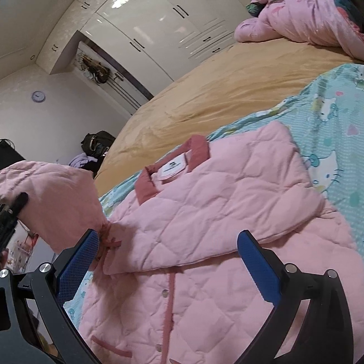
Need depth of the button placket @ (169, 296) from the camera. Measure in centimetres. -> about 22.9 cm
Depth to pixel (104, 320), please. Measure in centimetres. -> about 24.7 cm
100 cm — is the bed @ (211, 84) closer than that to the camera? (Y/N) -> Y
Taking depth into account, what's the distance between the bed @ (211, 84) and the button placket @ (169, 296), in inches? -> about 34.5 in
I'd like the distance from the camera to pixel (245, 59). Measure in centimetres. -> about 71.5 cm
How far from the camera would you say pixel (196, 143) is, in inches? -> about 16.5 in
